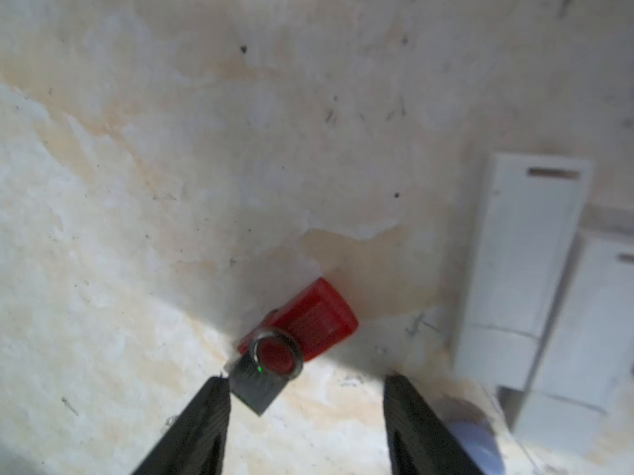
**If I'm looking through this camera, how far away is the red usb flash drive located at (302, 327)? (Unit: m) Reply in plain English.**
The distance between the lens and the red usb flash drive located at (302, 327) is 0.10 m.

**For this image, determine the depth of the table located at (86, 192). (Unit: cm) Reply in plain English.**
The z-distance from the camera to the table located at (86, 192) is 10 cm.

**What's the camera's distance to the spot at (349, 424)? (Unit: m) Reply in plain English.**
The depth of the spot at (349, 424) is 0.11 m.

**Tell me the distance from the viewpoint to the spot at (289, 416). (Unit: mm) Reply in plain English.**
The distance from the camera to the spot at (289, 416) is 114 mm.

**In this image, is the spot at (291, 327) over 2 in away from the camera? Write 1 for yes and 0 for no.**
1

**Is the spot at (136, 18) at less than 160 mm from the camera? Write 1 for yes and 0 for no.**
1

